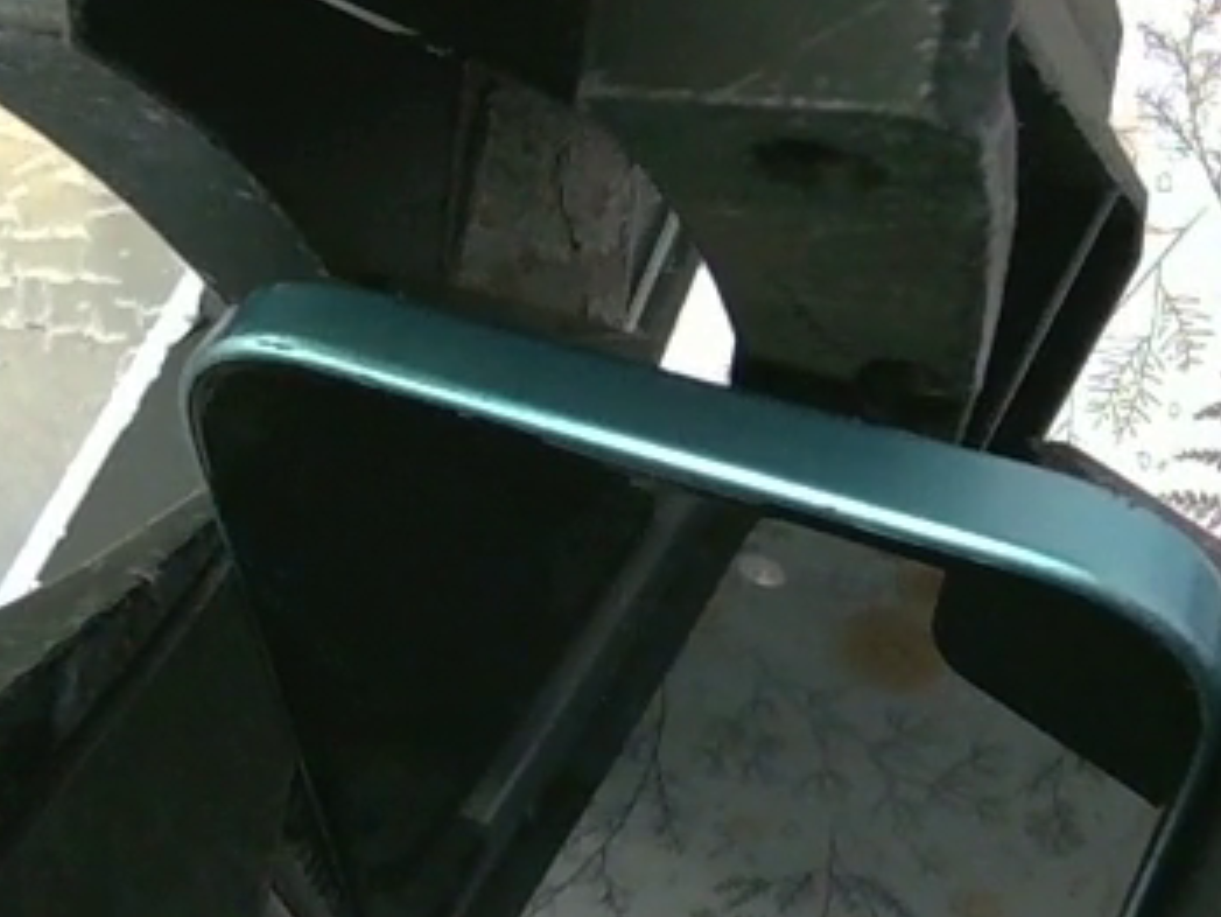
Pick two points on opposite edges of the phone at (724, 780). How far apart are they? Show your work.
Physical size ≈ 6.9 cm
Endpoints: (274, 663), (1147, 890)
Size in pixels = √((1147 - 274)² + (890 - 663)²) = 902 px
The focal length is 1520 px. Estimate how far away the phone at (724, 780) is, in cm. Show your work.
Depth = focal length · physical size / size in pixels = 1520 · 6.9 / 902 = 11.6 cm
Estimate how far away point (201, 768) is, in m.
0.112
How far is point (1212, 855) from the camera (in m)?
0.099
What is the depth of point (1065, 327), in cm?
15.8
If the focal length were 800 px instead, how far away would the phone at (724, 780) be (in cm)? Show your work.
Depth = focal length · physical size / size in pixels = 800 · 6.9 / 902 = 6.1 cm
